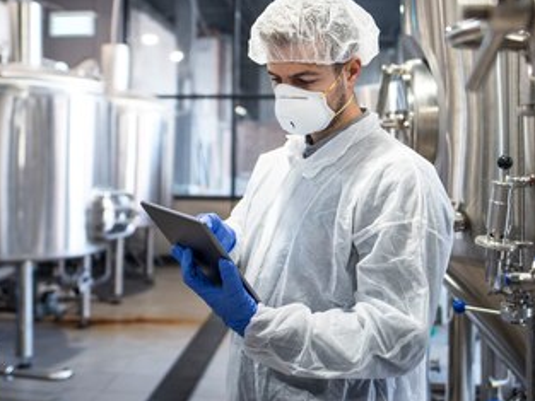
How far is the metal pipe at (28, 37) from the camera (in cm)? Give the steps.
Edges: (26, 0), (27, 66)
Actual size: about 33.6 cm
Size in the image = sqrt((27 - 26)^2 + (66 - 0)^2) = 66 px
Focal length: about 640 px
Depth = focal length * actual size / size in the image = 640 * 33.6 / 66 = 325.8 cm
